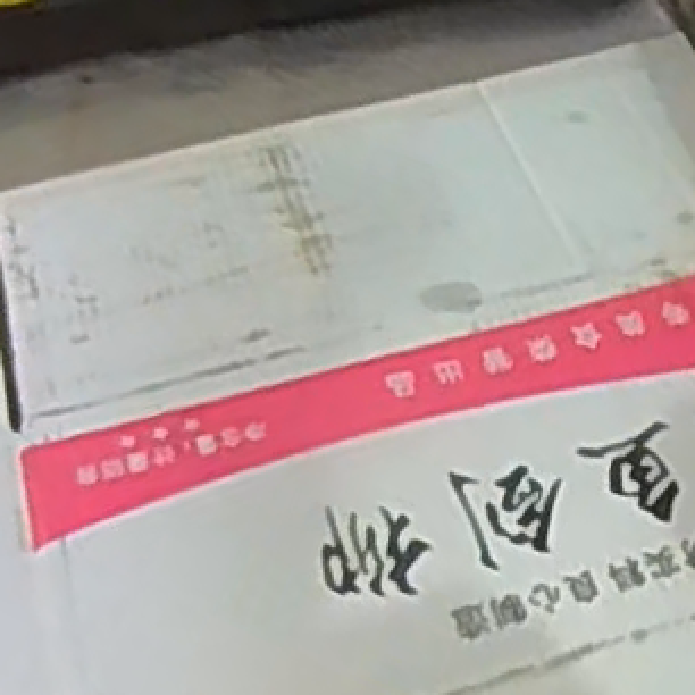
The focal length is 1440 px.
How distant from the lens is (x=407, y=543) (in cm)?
60.8

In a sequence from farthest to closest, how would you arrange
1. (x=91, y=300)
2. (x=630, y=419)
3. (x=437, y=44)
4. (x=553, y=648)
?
(x=437, y=44) > (x=91, y=300) > (x=630, y=419) > (x=553, y=648)

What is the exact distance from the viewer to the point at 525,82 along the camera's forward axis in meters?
0.795

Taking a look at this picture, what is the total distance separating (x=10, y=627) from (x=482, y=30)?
538 mm

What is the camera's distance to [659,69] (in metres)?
0.794

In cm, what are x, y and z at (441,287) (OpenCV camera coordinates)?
(4.6, -2.9, 69.8)

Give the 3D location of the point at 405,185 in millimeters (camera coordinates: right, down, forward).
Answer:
(30, -85, 748)

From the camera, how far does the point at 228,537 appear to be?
61.7cm

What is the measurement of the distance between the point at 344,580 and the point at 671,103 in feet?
1.107

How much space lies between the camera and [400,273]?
0.705 metres

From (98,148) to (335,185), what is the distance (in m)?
0.230

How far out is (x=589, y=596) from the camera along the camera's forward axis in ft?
1.917

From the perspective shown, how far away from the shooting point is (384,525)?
0.614 m

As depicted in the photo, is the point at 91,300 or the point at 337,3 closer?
the point at 91,300

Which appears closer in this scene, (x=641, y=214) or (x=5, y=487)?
(x=5, y=487)

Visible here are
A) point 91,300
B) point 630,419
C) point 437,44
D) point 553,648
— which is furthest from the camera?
point 437,44

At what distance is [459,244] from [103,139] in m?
0.310

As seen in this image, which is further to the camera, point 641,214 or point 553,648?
point 641,214

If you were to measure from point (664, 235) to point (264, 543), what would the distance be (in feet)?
0.834

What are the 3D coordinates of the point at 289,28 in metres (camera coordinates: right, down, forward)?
(-0.040, -0.218, 0.974)

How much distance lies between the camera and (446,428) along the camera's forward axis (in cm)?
64.3

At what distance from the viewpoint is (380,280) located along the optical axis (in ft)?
2.312

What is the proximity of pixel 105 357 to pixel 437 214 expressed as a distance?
0.181 metres
